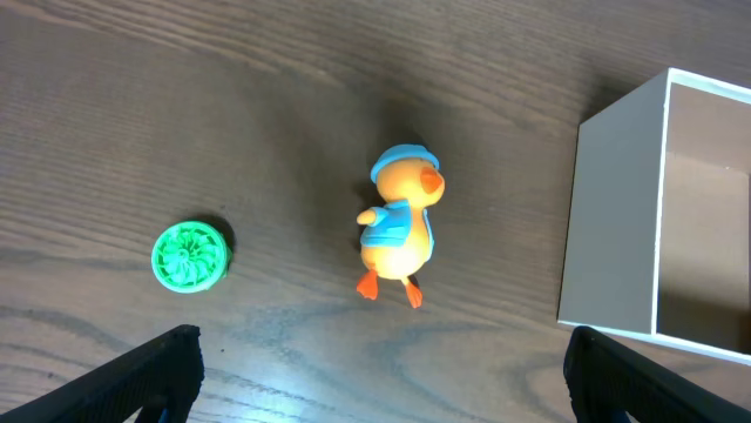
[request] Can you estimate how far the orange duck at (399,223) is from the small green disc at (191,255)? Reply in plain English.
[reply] Estimated: 15.2 cm.
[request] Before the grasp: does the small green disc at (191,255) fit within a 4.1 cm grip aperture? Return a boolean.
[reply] False
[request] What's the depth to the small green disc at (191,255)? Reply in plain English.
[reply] Maybe 27.6 cm.
